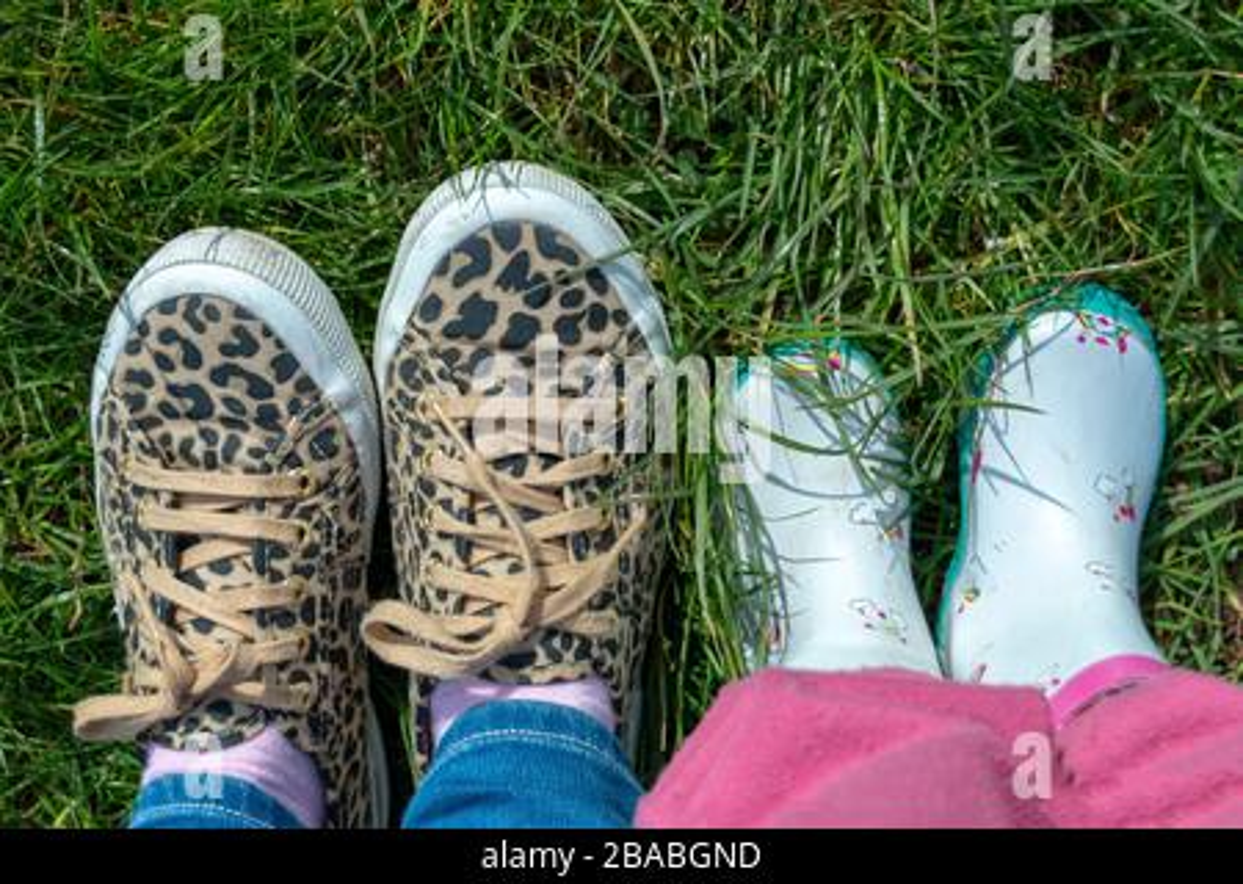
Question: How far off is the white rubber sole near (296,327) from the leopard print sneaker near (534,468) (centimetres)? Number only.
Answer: 9.9

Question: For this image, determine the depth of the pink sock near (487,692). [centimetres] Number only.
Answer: 83.0

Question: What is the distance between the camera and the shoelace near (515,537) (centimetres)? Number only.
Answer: 83.0

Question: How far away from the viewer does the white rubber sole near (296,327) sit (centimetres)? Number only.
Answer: 83.3

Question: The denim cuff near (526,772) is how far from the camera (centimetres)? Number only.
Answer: 79.0

